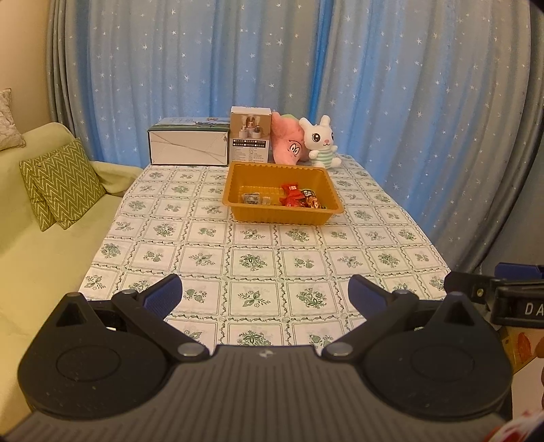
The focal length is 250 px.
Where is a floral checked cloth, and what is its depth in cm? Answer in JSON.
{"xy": [259, 284], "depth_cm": 44.9}
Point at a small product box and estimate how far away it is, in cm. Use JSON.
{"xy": [250, 123], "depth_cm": 78.9}
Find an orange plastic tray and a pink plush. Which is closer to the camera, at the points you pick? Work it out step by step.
Orange plastic tray: pixel (265, 178), depth ≈ 72.2 cm
Pink plush: pixel (289, 149), depth ≈ 83.9 cm
Compare the depths: 72.2 < 83.9
Closer to the camera: orange plastic tray
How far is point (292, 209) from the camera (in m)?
0.555
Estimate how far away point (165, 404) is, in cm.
3.9
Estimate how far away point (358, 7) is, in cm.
69.3
